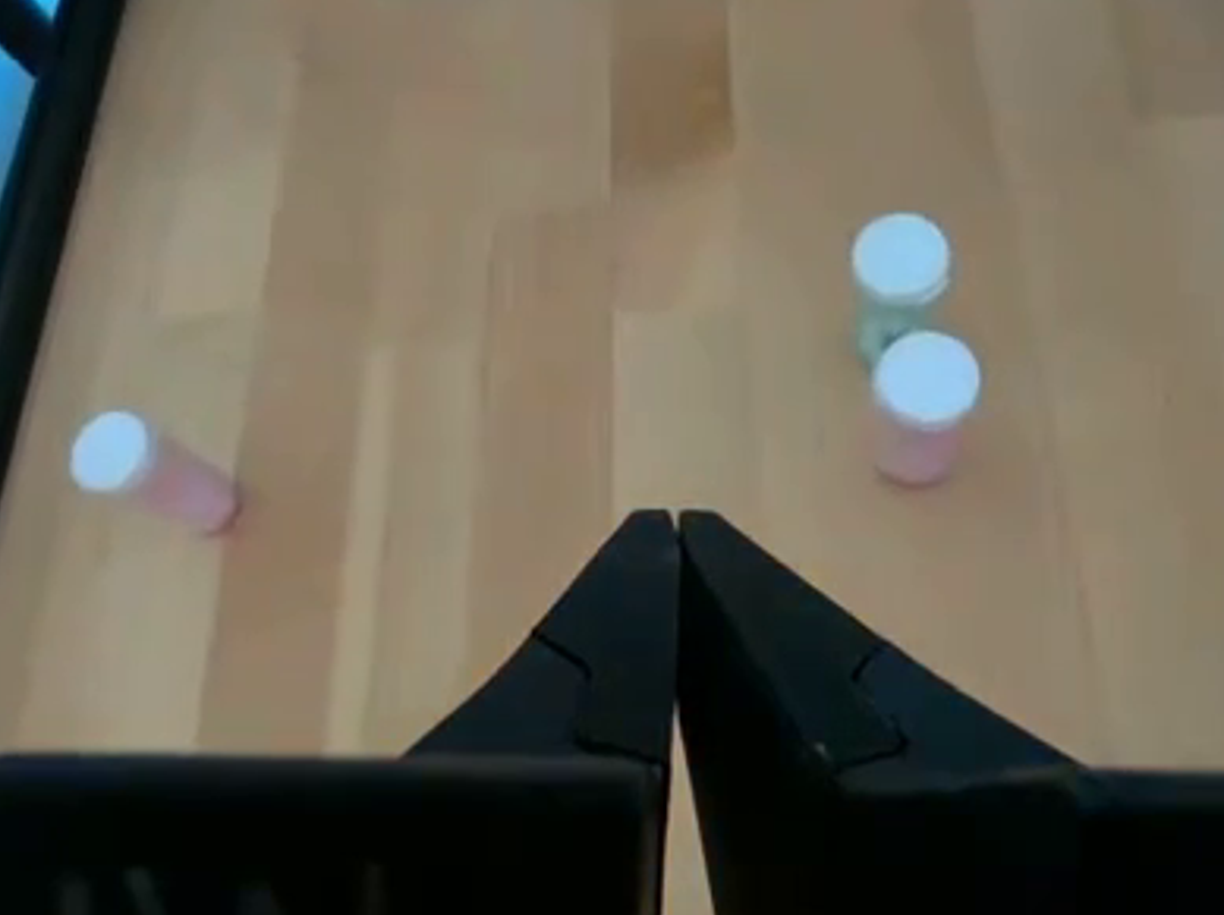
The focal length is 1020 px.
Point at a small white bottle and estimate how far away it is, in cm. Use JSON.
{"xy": [898, 246], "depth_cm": 28.6}
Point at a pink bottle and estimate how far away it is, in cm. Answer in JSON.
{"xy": [926, 372], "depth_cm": 27.0}
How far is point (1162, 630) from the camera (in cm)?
28.8
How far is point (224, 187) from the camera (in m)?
0.433
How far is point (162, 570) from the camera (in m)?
0.365
